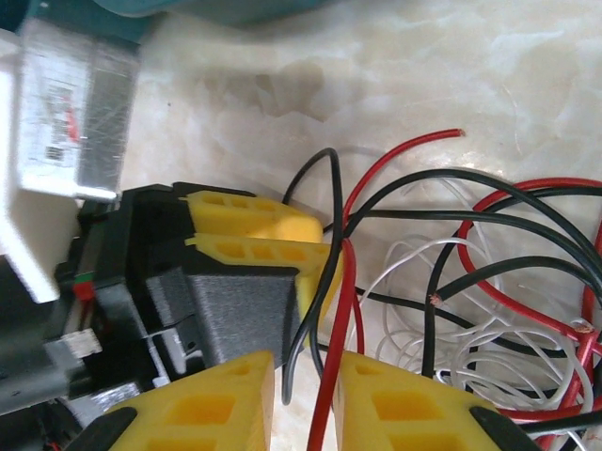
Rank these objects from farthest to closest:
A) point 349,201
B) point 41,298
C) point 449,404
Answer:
point 349,201
point 41,298
point 449,404

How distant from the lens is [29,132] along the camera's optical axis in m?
0.088

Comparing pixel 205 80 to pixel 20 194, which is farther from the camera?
pixel 205 80

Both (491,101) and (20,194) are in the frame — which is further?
(491,101)

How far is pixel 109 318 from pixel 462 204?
134 millimetres

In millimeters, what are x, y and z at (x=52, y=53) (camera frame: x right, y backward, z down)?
(-57, -84, -40)

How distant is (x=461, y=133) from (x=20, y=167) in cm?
14.6

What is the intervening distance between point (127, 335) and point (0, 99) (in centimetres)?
6.9

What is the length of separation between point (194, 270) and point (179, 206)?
0.045 m

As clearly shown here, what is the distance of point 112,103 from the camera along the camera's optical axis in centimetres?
9.1

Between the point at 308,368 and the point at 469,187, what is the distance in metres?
0.127

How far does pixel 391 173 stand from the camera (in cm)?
16.3

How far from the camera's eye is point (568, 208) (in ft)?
0.434

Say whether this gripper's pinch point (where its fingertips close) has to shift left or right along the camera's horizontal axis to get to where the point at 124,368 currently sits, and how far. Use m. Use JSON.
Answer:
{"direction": "left", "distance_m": 0.052}

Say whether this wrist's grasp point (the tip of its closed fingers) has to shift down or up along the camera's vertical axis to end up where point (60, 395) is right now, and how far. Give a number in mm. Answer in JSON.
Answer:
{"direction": "down", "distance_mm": 22}

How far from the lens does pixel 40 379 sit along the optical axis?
0.119 meters

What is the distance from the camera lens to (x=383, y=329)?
0.585ft

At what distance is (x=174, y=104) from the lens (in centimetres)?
22.4

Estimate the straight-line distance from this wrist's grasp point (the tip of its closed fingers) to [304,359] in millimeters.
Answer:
118

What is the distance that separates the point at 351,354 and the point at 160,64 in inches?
8.41

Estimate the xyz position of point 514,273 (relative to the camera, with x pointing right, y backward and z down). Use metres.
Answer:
(0.084, -0.145, 0.018)

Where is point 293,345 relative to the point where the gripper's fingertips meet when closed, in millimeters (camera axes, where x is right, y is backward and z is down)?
(-3, -34, 5)

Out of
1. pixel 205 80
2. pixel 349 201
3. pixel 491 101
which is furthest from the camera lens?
pixel 205 80

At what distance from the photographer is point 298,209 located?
0.191 meters

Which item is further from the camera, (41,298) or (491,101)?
(491,101)

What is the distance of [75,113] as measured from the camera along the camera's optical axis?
0.089 m

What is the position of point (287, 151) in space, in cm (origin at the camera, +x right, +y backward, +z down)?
(-0.7, -18.9, -4.0)
